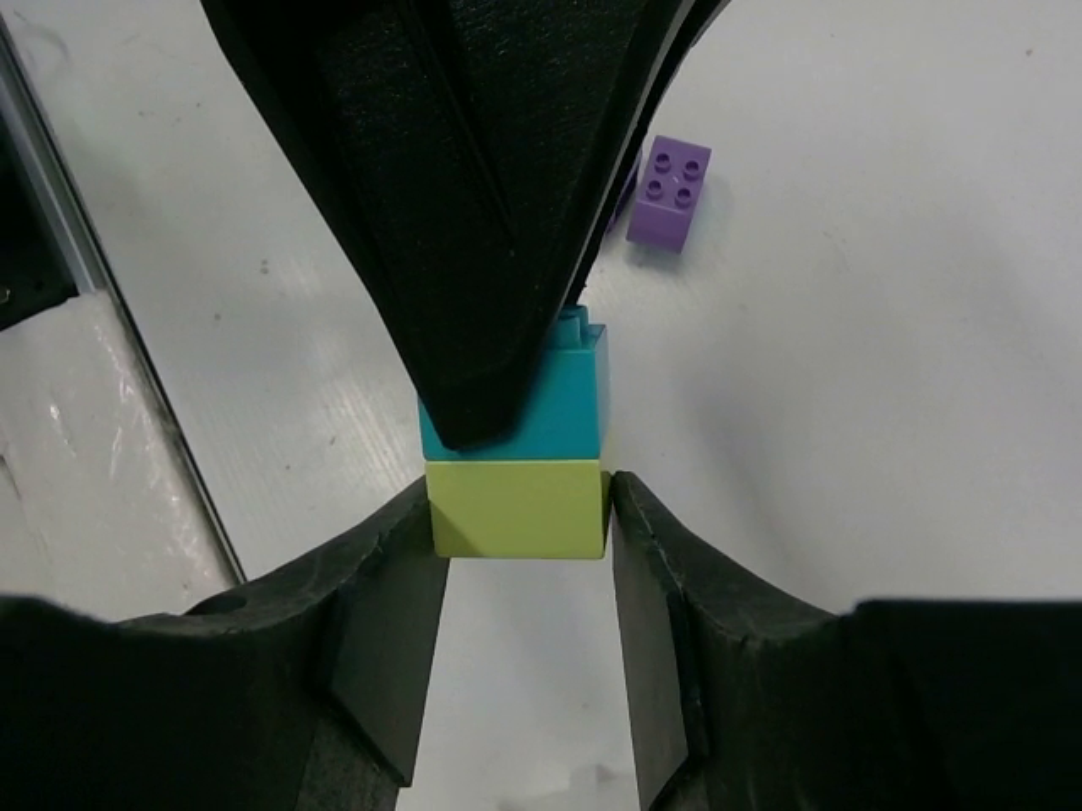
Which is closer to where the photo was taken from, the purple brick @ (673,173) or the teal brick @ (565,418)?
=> teal brick
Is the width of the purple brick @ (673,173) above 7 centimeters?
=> no
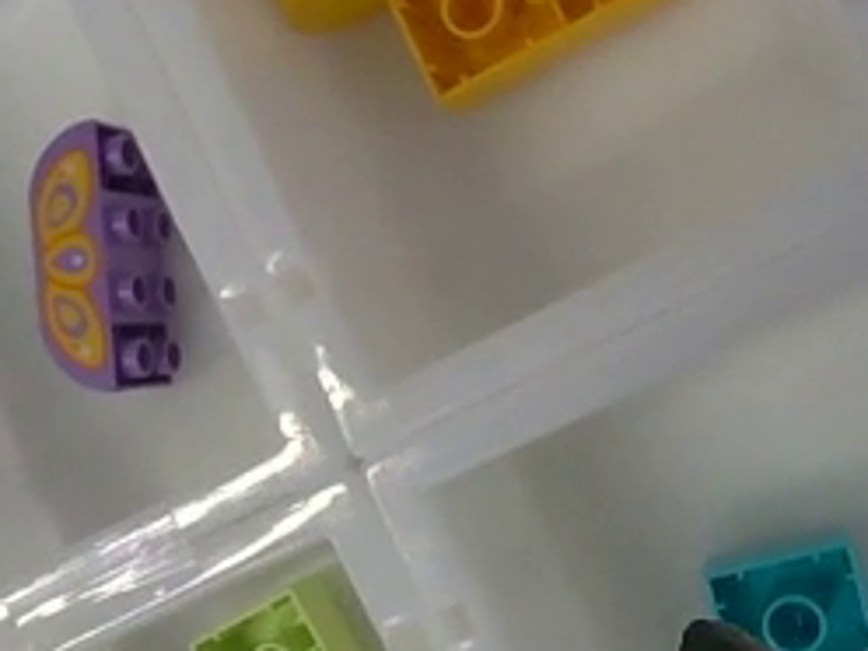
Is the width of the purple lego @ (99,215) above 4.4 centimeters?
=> no
